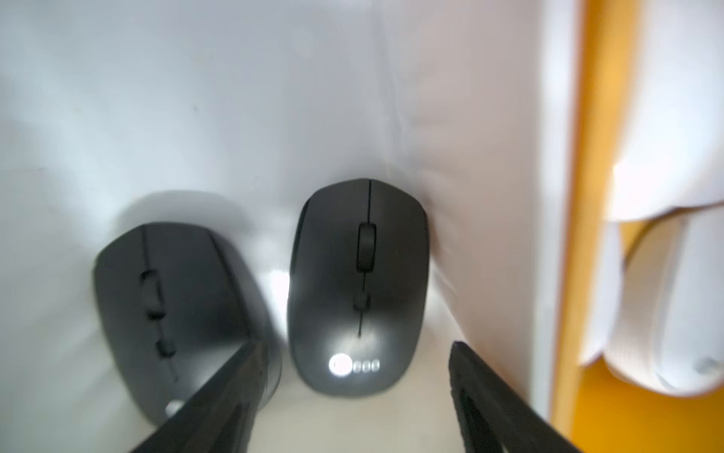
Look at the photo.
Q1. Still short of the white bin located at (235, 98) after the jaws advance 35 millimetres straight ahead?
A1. Yes

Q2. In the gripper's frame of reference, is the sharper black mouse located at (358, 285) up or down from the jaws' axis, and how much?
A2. Up: 23 millimetres

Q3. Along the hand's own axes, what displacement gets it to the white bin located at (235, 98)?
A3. Left: 47 millimetres, then up: 82 millimetres, then forward: 45 millimetres

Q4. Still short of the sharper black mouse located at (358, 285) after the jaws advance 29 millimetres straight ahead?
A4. No

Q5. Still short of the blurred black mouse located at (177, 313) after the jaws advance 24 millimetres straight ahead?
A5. No

